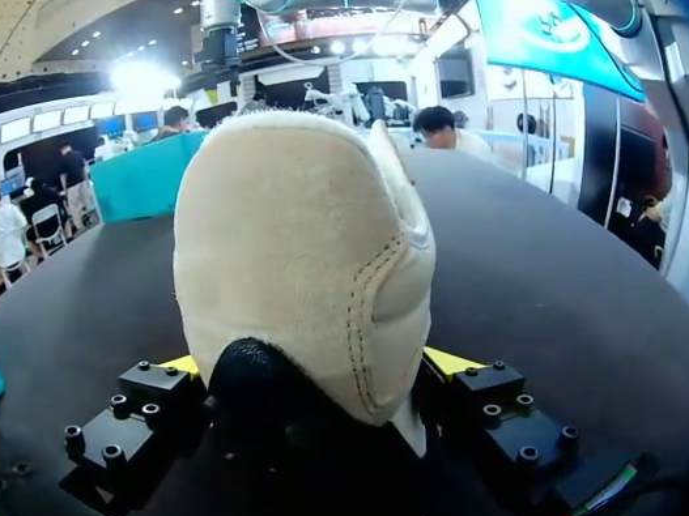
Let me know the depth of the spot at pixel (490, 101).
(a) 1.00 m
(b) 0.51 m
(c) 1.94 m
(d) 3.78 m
(d) 3.78 m

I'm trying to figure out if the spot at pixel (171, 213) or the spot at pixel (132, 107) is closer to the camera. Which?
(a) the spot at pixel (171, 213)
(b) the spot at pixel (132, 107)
(a) the spot at pixel (171, 213)

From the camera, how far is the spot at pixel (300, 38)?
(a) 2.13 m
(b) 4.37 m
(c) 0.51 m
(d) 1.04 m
(b) 4.37 m

